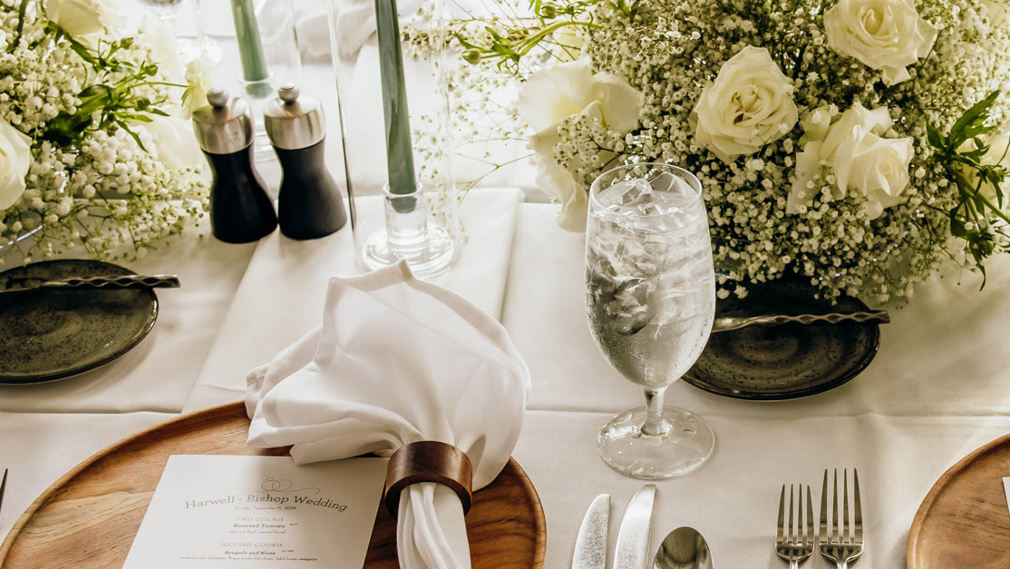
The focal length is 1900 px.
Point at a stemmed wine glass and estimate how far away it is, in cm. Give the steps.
Pixel: (650, 309)
Opposite edges: (644, 161), (659, 476)
Span in the image = √((659 - 644)² + (476 - 161)²) = 315 px
Physical span ≈ 17.9 cm
Depth = focal length · physical span / span in the image = 1900 · 17.9 / 315 = 108.0 cm
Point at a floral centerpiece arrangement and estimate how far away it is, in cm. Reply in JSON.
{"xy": [772, 66], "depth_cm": 119.0}
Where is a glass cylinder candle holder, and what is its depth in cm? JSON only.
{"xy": [387, 18], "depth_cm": 128.9}
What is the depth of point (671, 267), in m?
1.067
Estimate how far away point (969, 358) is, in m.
1.281
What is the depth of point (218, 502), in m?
1.108
